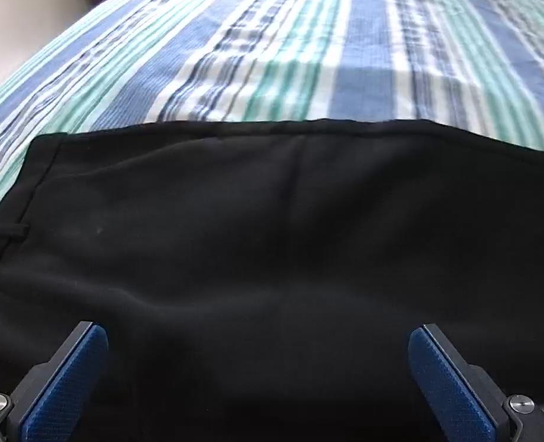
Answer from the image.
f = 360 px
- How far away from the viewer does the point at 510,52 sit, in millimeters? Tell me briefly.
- The range from the camera to the point at 510,52 is 358 mm.
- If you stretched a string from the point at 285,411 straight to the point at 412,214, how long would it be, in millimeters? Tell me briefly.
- The point at 285,411 and the point at 412,214 sit about 120 mm from each other.
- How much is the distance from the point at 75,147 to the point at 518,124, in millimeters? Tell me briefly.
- The point at 518,124 lies at a distance from the point at 75,147 of about 376 mm.
